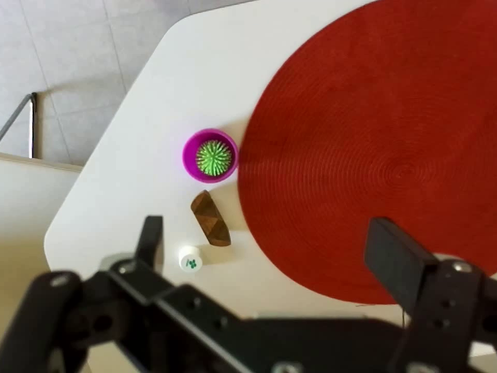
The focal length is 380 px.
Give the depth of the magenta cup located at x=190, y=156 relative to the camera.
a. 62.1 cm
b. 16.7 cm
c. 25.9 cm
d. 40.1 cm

d

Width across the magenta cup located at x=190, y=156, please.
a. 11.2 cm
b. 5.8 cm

b

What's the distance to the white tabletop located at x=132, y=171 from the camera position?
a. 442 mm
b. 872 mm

a

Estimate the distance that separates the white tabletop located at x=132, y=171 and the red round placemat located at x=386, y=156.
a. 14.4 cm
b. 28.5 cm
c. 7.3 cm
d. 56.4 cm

b

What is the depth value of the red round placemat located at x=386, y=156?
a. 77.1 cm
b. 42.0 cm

b

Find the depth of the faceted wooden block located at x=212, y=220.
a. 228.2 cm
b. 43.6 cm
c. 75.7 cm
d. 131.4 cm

b

